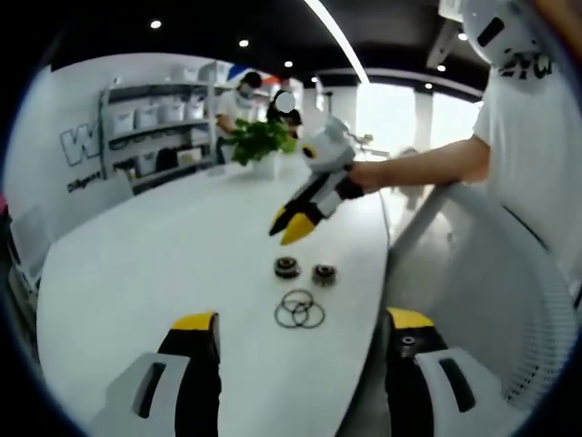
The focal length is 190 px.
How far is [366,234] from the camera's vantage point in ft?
1.409

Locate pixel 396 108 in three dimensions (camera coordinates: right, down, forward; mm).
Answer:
(2538, -2924, 3817)

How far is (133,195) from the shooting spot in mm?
882

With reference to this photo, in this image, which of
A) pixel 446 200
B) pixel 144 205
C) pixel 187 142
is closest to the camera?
pixel 446 200

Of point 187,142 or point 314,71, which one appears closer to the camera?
point 187,142

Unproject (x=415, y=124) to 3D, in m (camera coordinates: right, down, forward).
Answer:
(2.962, -2.497, 3.734)

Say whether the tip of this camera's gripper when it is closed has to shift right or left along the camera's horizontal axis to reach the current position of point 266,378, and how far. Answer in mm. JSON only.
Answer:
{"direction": "left", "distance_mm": 36}

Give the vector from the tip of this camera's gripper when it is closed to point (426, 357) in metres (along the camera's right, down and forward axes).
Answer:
(0.050, -0.004, -0.064)

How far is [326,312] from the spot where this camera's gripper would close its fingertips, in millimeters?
147

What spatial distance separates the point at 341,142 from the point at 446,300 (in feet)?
0.822

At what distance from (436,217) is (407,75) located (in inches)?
190.69

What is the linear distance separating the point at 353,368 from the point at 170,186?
1146 millimetres

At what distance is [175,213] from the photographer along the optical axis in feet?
1.834

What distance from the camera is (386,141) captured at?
4286 mm

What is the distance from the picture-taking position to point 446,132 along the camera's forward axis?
10.986 ft

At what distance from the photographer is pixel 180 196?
72.7 cm

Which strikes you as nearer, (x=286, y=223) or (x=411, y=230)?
(x=286, y=223)

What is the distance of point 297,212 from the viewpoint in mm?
298

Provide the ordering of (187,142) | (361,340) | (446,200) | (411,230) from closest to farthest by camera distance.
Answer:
(361,340)
(446,200)
(411,230)
(187,142)

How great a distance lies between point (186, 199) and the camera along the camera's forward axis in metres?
0.675

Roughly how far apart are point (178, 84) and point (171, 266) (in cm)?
240.8

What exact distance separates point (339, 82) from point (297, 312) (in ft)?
18.931

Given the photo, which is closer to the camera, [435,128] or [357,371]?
[357,371]

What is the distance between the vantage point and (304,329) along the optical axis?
0.220 metres

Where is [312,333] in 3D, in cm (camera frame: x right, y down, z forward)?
(1.9, 13.7, 21.4)

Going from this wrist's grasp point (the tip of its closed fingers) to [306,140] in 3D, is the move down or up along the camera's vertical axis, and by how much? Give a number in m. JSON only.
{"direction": "up", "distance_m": 0.179}

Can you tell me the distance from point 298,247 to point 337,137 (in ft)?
0.741
